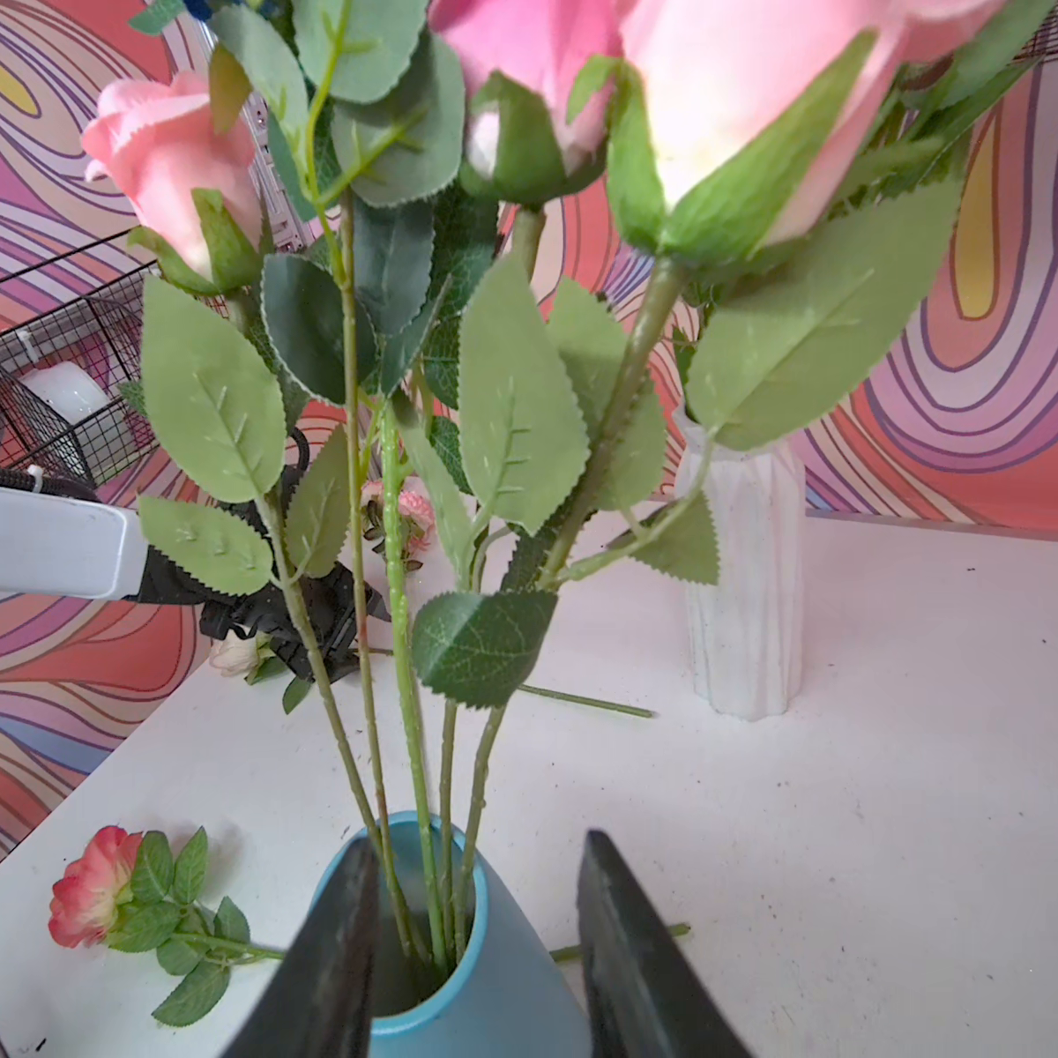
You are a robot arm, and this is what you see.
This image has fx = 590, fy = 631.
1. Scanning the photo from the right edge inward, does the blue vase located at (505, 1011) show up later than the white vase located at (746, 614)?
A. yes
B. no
A. yes
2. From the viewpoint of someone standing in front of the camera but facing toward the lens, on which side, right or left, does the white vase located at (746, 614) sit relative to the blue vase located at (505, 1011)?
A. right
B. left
B. left
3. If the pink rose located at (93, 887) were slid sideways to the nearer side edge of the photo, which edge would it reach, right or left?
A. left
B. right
A. left
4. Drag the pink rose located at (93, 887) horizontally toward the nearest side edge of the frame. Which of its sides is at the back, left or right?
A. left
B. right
B. right
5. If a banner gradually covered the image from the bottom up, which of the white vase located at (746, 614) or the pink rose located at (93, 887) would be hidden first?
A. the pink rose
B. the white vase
A. the pink rose
